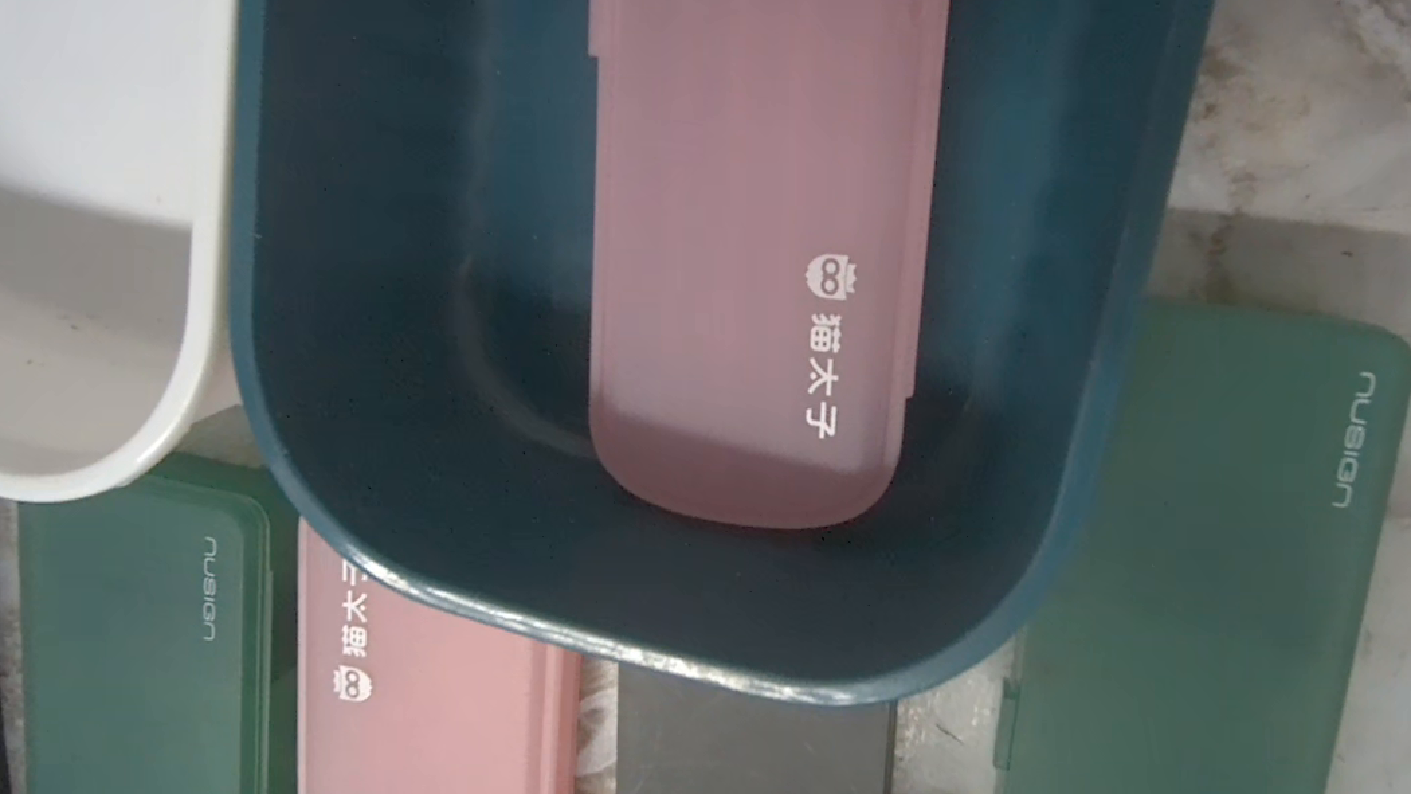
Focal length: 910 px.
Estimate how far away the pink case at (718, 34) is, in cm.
19.3
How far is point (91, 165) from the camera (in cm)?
24.6
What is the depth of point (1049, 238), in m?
0.197
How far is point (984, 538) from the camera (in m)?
0.185
